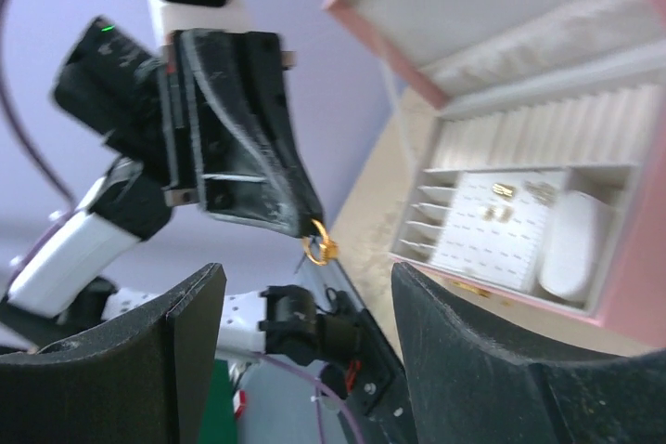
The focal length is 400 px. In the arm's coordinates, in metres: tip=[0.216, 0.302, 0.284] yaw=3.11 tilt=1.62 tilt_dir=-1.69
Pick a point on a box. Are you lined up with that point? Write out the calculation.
Box: at (557, 77)
Going straight down, the gripper lands at: (616, 376)
Offset right in the image: about 0.072 m (measured in the arm's xy plane; from this camera angle, the point appears left of the landing spot)
Offset up in the image: about 0.215 m
Image right, in the arm's axes = (cos(yaw), sin(yaw)) = (cos(3.11), sin(3.11)) = (-1.000, 0.032)
Image up, in the arm's axes = (-sin(yaw), cos(yaw)) = (-0.032, -1.000)
Move = offset right * image right + offset up * image up = 0.072 * (-1.000, 0.032) + 0.215 * (-0.032, -1.000) = (-0.079, -0.213) m
New position = tip + move = (0.216, 0.302) + (-0.079, -0.213) = (0.137, 0.089) m
Distance to move = sqrt((-0.079)^2 + (-0.213)^2) = 0.227 m
Lined up (within 0.02 m)? 0.227 >= 0.02, so no
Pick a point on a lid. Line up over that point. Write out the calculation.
Lid: at (464, 45)
Going straight down, the gripper lands at: (616, 376)
Offset right in the image: about 0.045 m (measured in the arm's xy plane; from this camera angle, the point appears left of the landing spot)
Offset up in the image: about 0.271 m
Image right, in the arm's axes = (cos(yaw), sin(yaw)) = (cos(3.11), sin(3.11)) = (-1.000, 0.032)
Image up, in the arm's axes = (-sin(yaw), cos(yaw)) = (-0.032, -1.000)
Move = offset right * image right + offset up * image up = 0.045 * (-1.000, 0.032) + 0.271 * (-0.032, -1.000) = (-0.054, -0.270) m
New position = tip + move = (0.216, 0.302) + (-0.054, -0.270) = (0.162, 0.032) m
Distance to move = sqrt((-0.054)^2 + (-0.270)^2) = 0.275 m
Lined up before moving (within 0.02 m)? 0.275 >= 0.02, so no
